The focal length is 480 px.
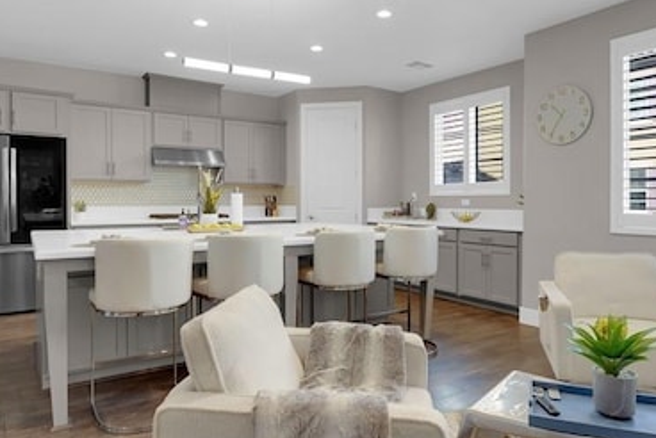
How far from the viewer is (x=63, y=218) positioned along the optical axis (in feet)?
17.1

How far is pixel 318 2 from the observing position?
378 cm

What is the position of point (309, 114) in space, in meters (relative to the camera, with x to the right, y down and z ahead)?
(-0.25, -1.46, 6.62)

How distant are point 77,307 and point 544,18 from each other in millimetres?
4204

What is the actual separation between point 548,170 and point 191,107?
435cm

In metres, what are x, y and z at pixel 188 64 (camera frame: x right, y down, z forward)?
(-0.97, -1.08, 3.34)

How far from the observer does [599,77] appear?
3853 millimetres

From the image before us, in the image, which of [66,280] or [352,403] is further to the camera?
[66,280]

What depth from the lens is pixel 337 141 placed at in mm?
6578

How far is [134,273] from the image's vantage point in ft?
8.16

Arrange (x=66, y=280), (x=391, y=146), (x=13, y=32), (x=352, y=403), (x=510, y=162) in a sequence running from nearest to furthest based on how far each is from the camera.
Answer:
(x=352, y=403) → (x=66, y=280) → (x=13, y=32) → (x=510, y=162) → (x=391, y=146)

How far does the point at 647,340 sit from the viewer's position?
1.65m

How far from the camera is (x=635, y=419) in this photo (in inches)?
64.7

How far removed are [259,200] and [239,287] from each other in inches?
169

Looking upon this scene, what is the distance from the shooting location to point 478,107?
19.2 feet

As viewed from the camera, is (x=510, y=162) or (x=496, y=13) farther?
(x=510, y=162)

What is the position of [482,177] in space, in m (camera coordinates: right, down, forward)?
(1.90, -0.52, 5.84)

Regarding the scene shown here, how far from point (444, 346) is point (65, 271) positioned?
8.99ft

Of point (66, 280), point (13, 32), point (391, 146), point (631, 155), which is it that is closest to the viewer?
point (66, 280)

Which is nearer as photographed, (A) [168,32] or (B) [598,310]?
(B) [598,310]

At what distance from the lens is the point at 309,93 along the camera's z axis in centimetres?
658

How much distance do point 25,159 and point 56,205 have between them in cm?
55

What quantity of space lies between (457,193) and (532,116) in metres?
1.87
